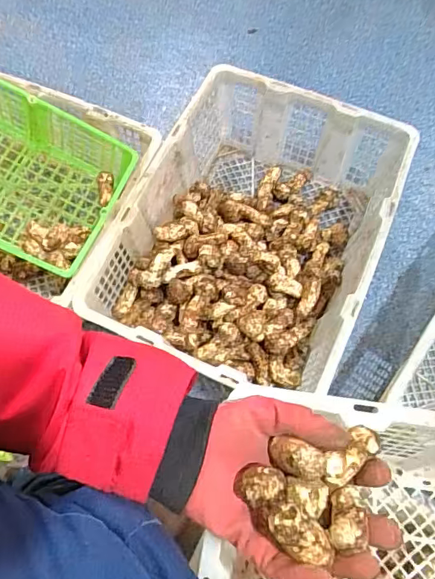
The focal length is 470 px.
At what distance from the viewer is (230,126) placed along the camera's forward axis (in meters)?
0.843

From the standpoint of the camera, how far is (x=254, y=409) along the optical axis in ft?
1.071

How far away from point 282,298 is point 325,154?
26.7 cm

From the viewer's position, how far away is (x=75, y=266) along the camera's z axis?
2.084ft

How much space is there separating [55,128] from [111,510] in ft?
1.864

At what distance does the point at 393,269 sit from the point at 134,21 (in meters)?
0.774

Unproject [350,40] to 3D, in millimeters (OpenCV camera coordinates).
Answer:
(288, -540, 1004)

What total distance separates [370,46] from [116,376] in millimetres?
981

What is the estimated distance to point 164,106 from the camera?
0.944m

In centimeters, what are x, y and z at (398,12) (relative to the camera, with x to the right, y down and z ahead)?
(40.9, -62.6, 104.7)

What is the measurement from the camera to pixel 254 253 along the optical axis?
725 millimetres

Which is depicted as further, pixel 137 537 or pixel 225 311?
pixel 225 311

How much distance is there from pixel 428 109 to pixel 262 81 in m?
0.400

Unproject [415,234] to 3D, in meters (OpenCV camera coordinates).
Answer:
(0.350, -0.098, 0.830)

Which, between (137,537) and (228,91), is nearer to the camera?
(137,537)

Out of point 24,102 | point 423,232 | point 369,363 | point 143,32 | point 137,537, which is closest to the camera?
point 137,537

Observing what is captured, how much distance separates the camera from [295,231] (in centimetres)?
78.7

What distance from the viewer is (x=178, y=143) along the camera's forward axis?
0.714m

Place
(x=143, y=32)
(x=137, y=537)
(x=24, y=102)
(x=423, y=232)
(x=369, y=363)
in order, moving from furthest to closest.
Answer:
(x=143, y=32), (x=423, y=232), (x=369, y=363), (x=24, y=102), (x=137, y=537)

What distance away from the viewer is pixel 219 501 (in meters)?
0.320

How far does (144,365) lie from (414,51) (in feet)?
3.305

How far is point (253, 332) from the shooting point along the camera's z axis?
664 mm

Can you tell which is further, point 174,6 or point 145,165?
point 174,6
